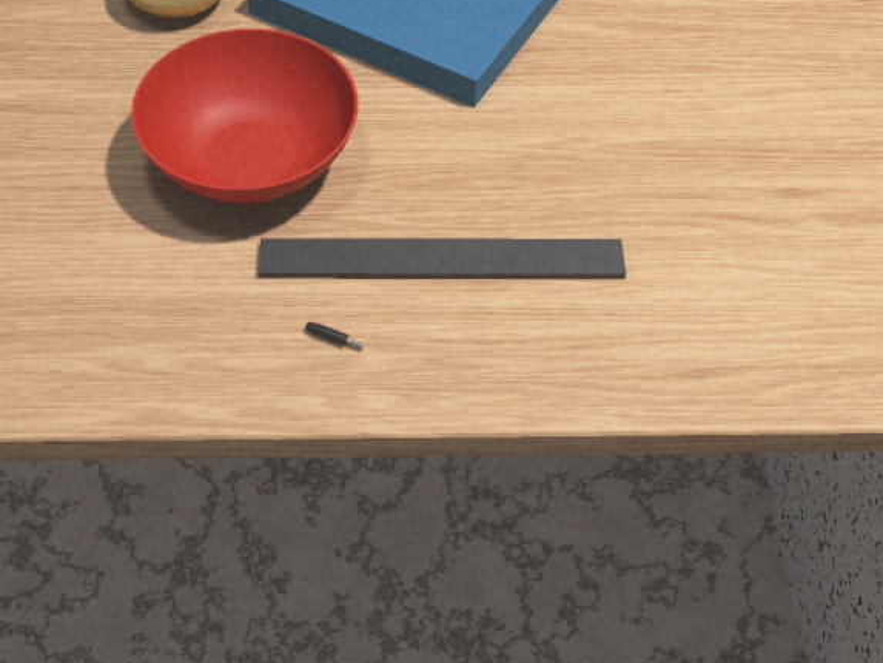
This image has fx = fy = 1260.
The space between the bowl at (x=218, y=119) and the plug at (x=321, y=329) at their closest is 102mm.
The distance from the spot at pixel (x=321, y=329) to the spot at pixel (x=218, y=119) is 234mm.
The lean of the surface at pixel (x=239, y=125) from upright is 87 deg.
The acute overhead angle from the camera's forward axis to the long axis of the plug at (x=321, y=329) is 71 deg.
